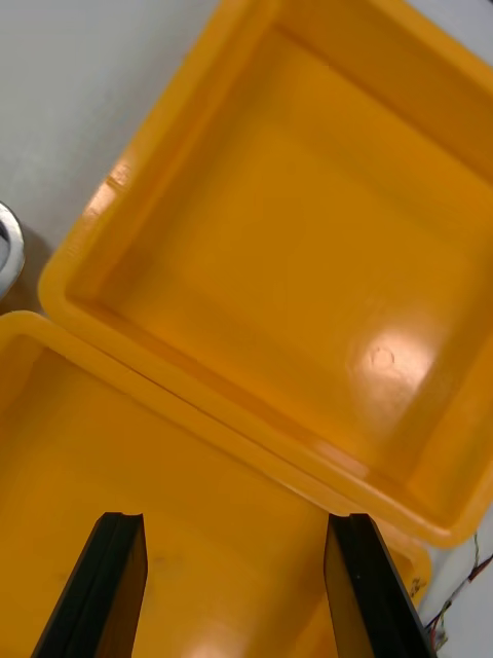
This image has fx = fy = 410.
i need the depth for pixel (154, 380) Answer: Close to 10.1 inches.
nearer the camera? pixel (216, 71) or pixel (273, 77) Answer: Pretty sure it's pixel (216, 71).
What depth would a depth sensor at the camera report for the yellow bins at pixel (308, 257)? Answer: Estimated at 13.1 inches.
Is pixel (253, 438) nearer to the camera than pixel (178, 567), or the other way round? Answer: That's pixel (253, 438).
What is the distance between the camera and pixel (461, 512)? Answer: I'd say 11.2 inches.
